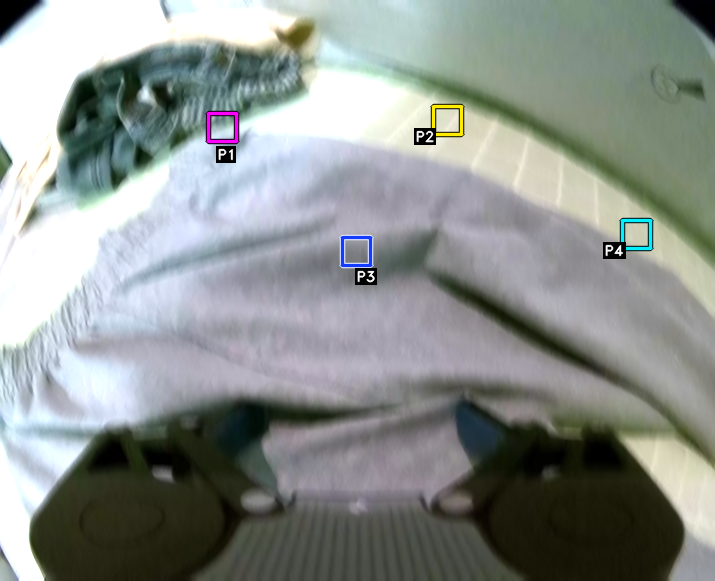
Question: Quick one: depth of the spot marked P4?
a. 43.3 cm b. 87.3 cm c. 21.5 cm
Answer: c

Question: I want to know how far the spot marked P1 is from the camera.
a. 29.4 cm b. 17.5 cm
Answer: a

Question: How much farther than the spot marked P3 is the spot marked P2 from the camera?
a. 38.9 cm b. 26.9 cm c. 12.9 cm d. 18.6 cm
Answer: c

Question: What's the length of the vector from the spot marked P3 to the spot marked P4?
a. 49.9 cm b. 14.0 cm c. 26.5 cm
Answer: c

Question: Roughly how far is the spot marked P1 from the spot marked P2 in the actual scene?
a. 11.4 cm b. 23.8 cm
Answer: b

